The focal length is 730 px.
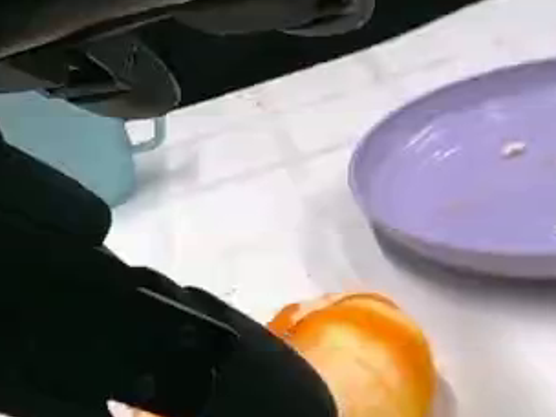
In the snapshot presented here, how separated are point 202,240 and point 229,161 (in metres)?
0.098

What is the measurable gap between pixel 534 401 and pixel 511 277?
0.069 metres

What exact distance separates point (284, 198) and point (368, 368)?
206 mm

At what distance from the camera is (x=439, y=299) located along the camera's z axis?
0.977ft

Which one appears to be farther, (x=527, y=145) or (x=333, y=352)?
(x=527, y=145)

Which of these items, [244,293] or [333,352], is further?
[244,293]

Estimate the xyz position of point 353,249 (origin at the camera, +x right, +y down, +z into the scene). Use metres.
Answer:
(0.035, 0.019, 0.346)

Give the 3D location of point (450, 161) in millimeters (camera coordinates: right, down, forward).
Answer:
(90, -25, 384)

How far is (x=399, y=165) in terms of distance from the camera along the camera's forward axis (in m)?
0.382

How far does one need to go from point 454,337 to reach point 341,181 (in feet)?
0.505

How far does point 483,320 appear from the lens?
280 mm

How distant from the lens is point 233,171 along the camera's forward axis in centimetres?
46.5

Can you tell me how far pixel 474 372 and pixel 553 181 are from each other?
0.129 m

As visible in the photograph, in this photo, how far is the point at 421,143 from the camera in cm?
39.9

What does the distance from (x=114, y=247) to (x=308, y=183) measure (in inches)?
4.64

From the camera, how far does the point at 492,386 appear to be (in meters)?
0.250

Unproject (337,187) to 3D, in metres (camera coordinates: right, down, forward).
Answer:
(0.033, -0.012, 0.407)

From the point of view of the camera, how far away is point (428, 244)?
286 millimetres

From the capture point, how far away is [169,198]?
1.488 ft

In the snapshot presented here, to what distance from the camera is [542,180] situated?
35.2 centimetres
